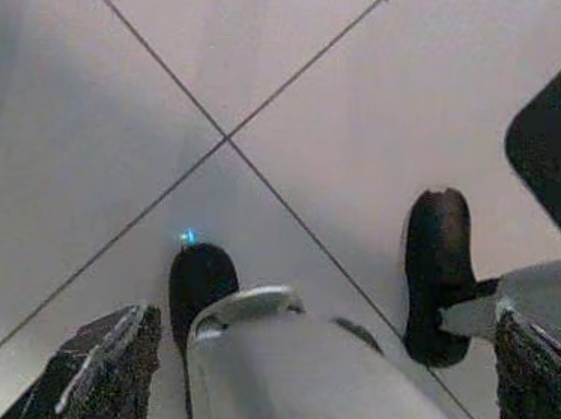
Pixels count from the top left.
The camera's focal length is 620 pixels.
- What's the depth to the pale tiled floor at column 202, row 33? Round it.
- 63 cm
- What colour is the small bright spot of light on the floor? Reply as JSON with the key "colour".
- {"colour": "blue"}
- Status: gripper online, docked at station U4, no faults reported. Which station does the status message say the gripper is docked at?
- Station U4
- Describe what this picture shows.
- The picture looks down at a pale tiled floor with dark lines crossing on it, with dark shoe-like shapes and grey-white parts below, and dark gripper parts at the edges.
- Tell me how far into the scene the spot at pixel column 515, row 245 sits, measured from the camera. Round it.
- 73 cm
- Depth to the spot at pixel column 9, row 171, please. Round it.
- 59 cm
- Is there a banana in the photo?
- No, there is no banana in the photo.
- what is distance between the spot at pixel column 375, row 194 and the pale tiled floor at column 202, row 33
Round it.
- 25 cm
